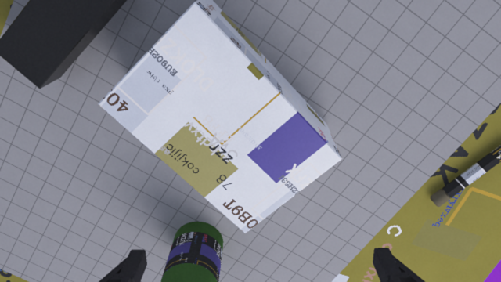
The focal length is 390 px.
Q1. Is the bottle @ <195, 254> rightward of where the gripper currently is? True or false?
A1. False.

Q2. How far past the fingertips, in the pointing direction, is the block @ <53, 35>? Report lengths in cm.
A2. 12.3 cm.

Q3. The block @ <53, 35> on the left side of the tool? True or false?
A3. True.

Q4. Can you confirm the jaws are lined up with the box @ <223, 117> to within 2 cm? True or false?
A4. False.

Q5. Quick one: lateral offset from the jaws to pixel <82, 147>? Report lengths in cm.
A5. Left 14.2 cm.

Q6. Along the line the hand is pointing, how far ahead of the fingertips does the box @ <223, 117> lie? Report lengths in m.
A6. 0.093 m.

